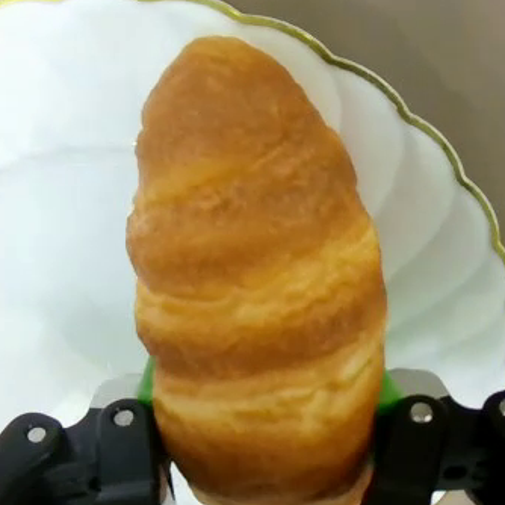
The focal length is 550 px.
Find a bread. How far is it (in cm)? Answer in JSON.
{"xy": [254, 251], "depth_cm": 9.2}
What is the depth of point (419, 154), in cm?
11.3
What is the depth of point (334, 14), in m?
0.114
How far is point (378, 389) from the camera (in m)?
0.106
